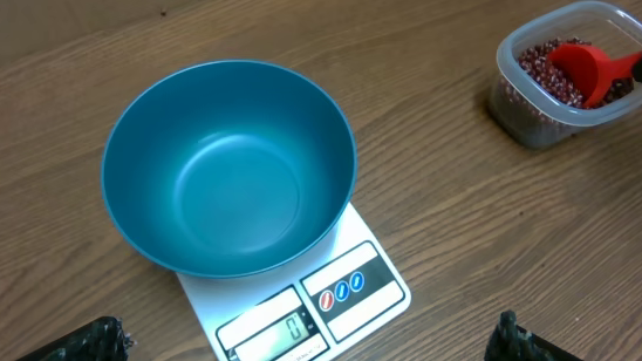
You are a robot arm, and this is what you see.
- what sideways move puts the gripper in line with the blue bowl at (231, 157) (centimetres)?
- 6.7 cm left.
- In this picture, the red scoop at (593, 69) is left of the gripper or right?
- Right.
- Does the end effector need a leftward or rightward shift to align with the white scale at (285, 315)?
- Left.
- Do the fingers need to come up or go down in the wrist cam's view to aim at the red scoop at (593, 69)?
- Up.
- i need the depth for the blue bowl at (231, 157)
[centimetres]
- About 32.0 cm.
- how far ahead of the gripper tips is the red scoop at (593, 69) along its axis
[centimetres]
- About 28.5 cm.
